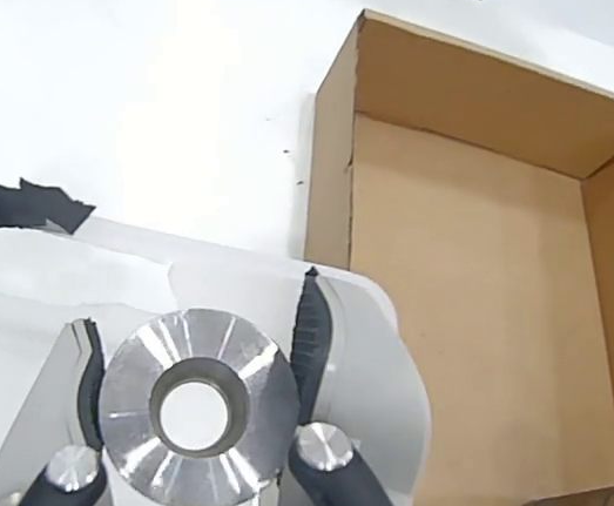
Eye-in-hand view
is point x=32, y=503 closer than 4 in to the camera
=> Yes.
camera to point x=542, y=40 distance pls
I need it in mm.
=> Around 508 mm.
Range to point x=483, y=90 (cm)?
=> Around 37.4 cm.
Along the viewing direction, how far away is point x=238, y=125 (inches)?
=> Around 14.0 in.
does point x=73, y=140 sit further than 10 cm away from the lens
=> Yes.
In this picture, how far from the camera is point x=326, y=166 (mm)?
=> Around 323 mm.
